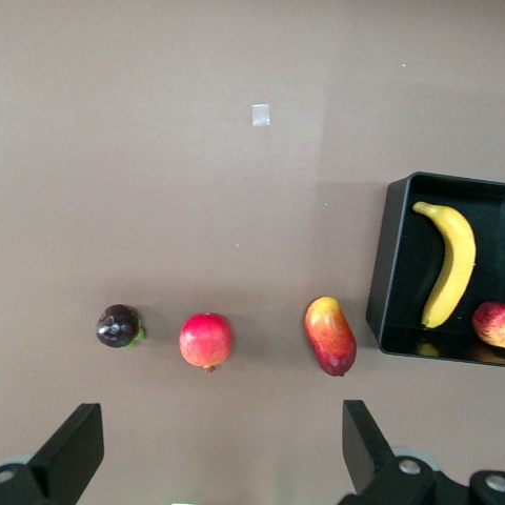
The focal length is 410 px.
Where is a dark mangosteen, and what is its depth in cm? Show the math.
Pixel: (119, 325)
Endpoints: (100, 340), (136, 312)
Size in pixels = sqrt((136 - 100)^2 + (340 - 312)^2) = 46 px
Actual size: about 6.3 cm
Depth = focal length * actual size / size in pixels = 410 * 6.3 / 46 = 56.2 cm
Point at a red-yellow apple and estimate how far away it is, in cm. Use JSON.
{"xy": [504, 323], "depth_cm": 58.0}
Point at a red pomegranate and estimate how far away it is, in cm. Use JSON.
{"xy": [204, 340], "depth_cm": 57.5}
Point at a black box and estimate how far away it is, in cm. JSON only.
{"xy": [389, 264], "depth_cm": 54.1}
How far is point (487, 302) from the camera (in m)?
0.619
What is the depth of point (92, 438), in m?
0.142
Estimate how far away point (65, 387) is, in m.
0.659
